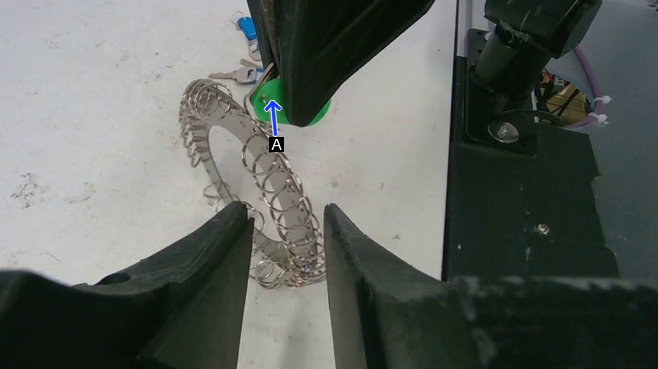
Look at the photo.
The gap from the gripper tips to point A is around 4.9 cm.
